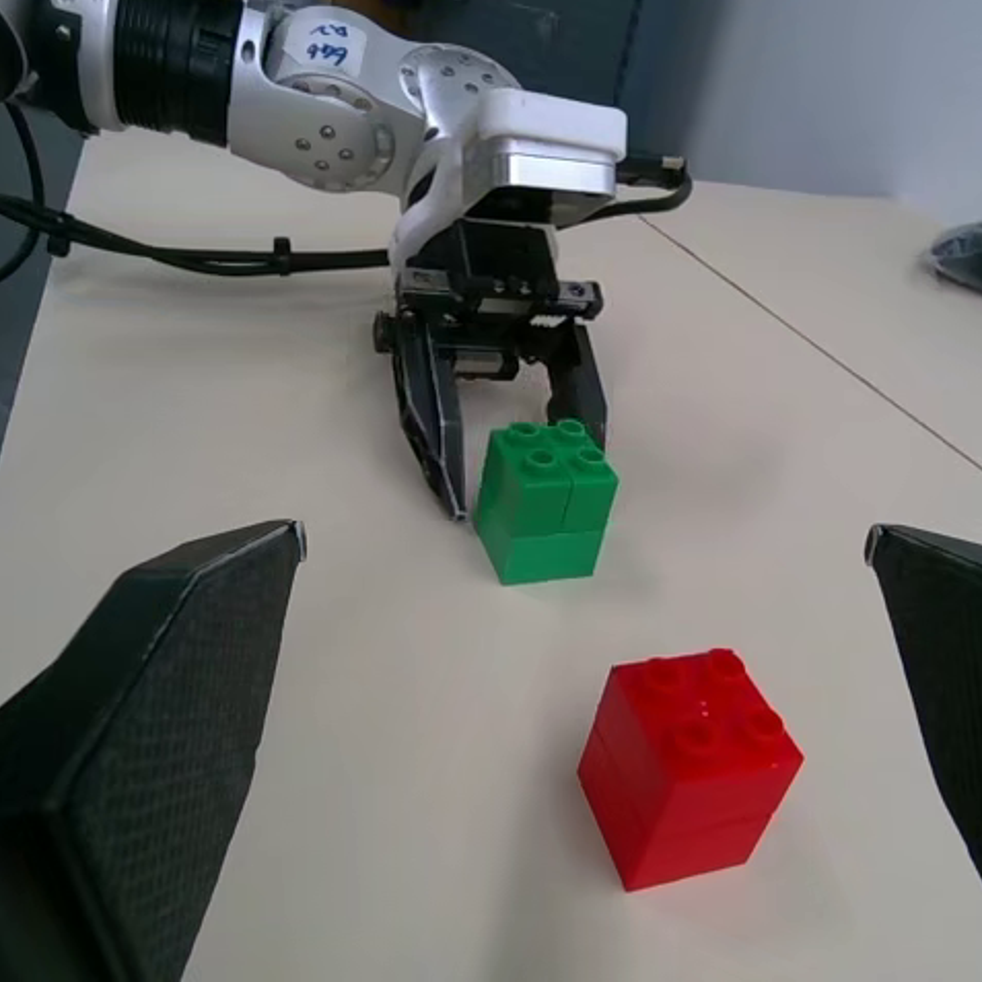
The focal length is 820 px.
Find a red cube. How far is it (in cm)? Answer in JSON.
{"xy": [692, 760], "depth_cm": 15.5}
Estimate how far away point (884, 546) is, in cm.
9.7
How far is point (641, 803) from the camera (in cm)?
16.4
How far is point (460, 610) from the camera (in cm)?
23.5
